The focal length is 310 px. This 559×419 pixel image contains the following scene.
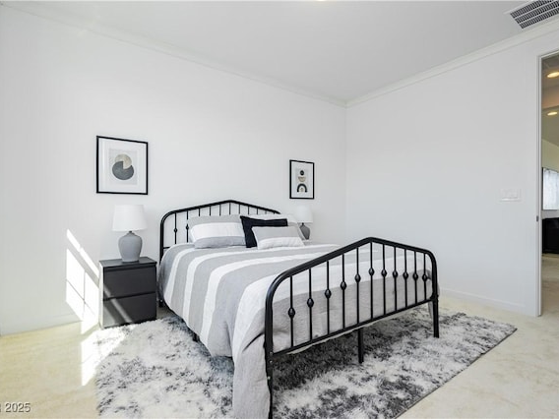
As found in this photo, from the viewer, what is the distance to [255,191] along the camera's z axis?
4114 mm

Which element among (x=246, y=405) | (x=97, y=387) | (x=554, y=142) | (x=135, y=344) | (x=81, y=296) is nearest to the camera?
(x=246, y=405)

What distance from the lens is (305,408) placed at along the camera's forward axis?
5.29 feet

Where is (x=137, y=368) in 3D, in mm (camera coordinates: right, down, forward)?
(-930, 1042, 2048)

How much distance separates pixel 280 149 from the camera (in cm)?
437

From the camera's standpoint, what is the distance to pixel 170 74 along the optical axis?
11.4 ft

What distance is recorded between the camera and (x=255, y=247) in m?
3.20

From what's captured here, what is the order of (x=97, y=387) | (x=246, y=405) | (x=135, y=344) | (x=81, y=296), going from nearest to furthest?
(x=246, y=405), (x=97, y=387), (x=135, y=344), (x=81, y=296)

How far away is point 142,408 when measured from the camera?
1.64 m

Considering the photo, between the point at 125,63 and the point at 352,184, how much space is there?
138 inches

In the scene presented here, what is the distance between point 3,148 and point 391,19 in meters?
3.59

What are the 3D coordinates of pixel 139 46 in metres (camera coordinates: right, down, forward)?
(-1.47, -1.71, 3.28)

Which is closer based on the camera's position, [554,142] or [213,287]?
[213,287]

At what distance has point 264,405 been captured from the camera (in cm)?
147

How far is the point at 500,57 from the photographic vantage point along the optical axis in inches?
128

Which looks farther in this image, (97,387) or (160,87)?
(160,87)

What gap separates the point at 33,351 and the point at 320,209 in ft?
12.0

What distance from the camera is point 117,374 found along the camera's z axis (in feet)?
6.48

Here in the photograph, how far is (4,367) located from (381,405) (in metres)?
2.42

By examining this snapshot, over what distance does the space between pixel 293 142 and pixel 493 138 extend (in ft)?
8.09

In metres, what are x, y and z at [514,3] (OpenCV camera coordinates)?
(2.05, -1.80, 2.61)

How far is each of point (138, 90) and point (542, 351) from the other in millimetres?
4278

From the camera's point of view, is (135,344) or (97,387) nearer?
(97,387)
